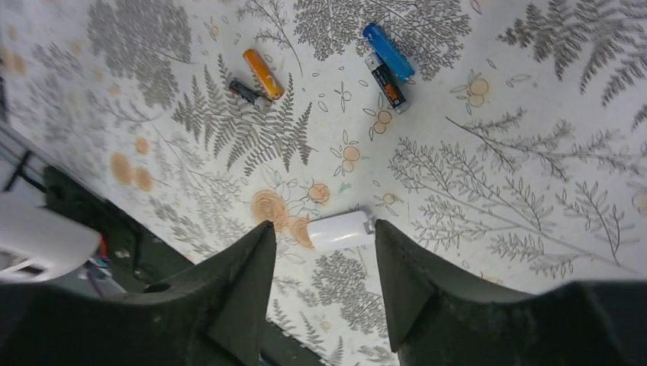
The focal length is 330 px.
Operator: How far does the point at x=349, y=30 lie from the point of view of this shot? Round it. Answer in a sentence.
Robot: The z-distance from the camera to the point at x=349, y=30 is 22 centimeters.
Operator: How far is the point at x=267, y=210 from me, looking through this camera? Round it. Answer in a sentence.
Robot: The depth of the point at x=267, y=210 is 30 centimeters.
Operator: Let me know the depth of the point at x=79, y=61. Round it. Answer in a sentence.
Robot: The distance from the camera to the point at x=79, y=61 is 37 centimeters.
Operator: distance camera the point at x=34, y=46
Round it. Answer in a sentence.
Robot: The depth at the point at x=34, y=46 is 40 centimeters.
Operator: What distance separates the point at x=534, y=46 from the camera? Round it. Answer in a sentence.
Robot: From the lens, the point at x=534, y=46 is about 18 centimeters away.
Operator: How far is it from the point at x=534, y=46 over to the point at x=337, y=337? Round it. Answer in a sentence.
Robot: The direct distance between the point at x=534, y=46 and the point at x=337, y=337 works out to 27 centimeters.
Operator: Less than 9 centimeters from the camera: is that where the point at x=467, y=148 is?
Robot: No.
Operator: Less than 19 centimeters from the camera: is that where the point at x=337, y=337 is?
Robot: No.
